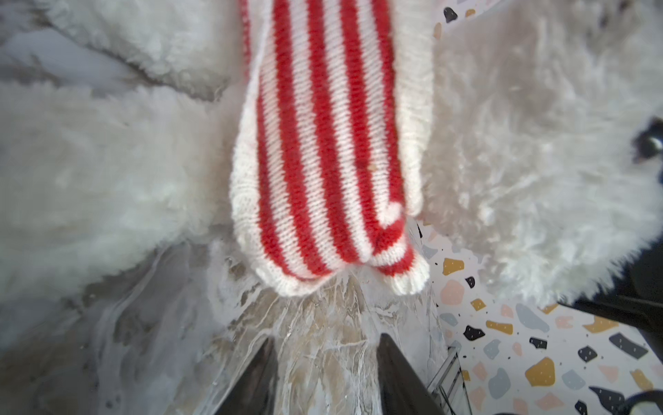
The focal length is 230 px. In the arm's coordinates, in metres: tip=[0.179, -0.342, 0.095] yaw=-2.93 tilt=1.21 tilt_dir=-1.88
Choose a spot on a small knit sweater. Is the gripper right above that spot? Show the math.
Small knit sweater: at (337, 114)
Where the gripper would land: (212, 353)
Offset right in the image ≈ -0.033 m, after correcting for the viewing angle (in raw pixels, the point is right of the landing spot)
Offset up in the image ≈ 0.076 m
Image right, in the arm's axes = (cos(yaw), sin(yaw)) = (cos(-2.93), sin(-2.93)) = (-0.978, -0.210)
Image up, in the arm's axes = (-sin(yaw), cos(yaw)) = (0.210, -0.978)
Move = offset right * image right + offset up * image up = -0.033 * (-0.978, -0.210) + 0.076 * (0.210, -0.978) = (0.048, -0.067) m
New position = tip + move = (0.179, -0.342) + (0.048, -0.067) = (0.227, -0.409) m
Length of the move = sqrt(0.048^2 + (-0.067)^2) = 0.082 m
Lined up (within 0.02 m)? 0.082 >= 0.02, so no
